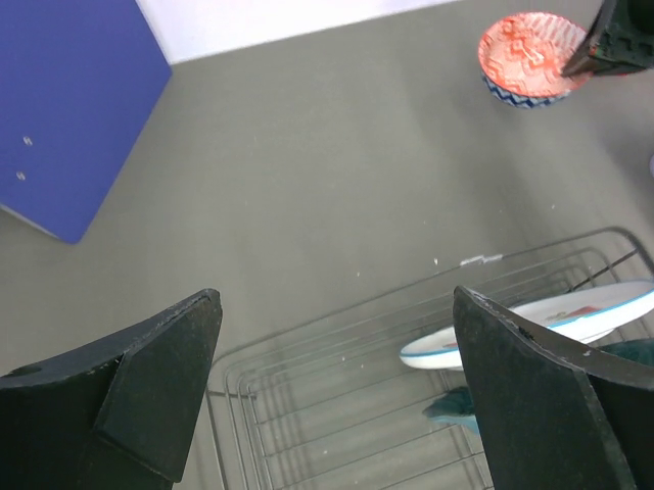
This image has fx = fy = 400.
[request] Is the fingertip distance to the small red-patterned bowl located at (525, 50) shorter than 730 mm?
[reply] yes
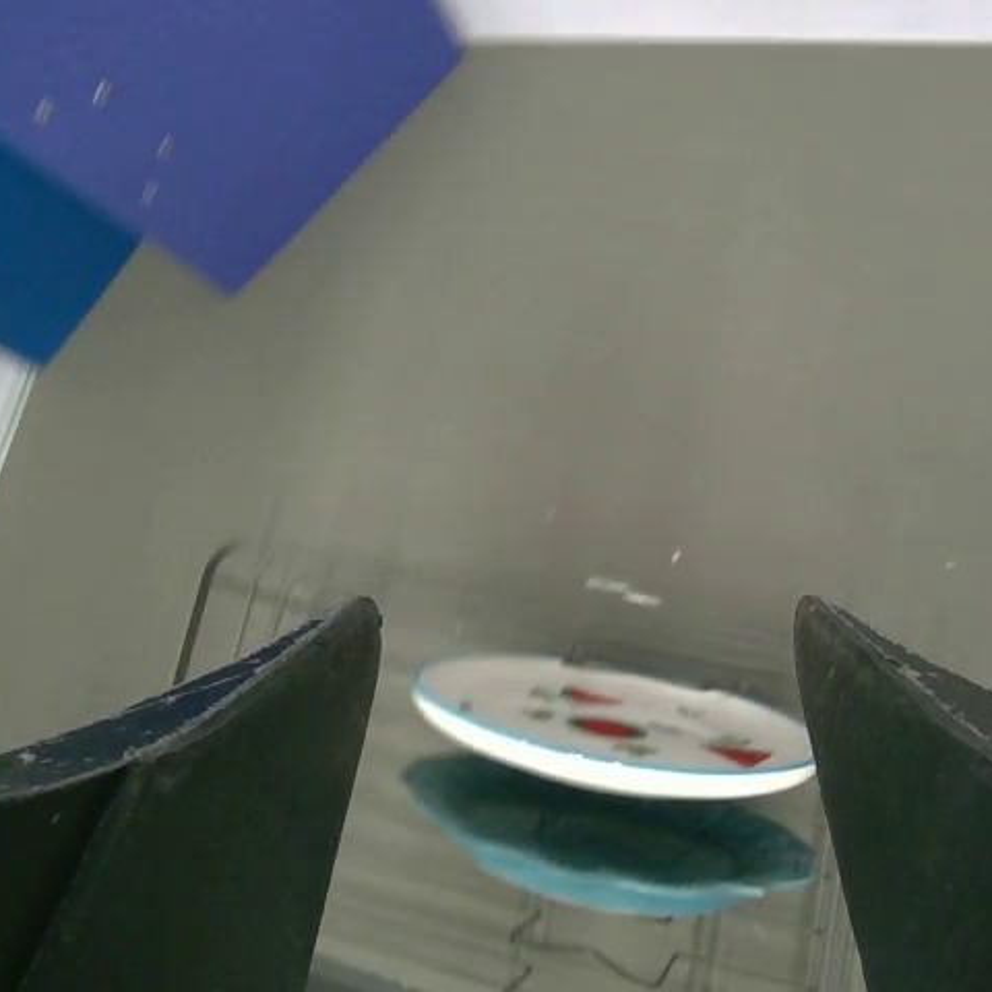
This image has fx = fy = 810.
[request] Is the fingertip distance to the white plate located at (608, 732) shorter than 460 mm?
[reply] yes
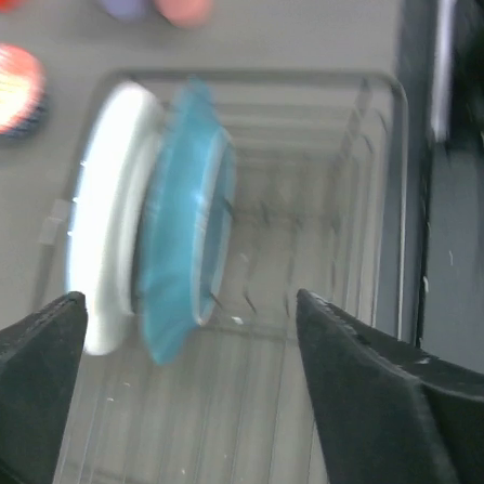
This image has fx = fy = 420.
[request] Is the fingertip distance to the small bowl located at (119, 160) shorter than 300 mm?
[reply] yes
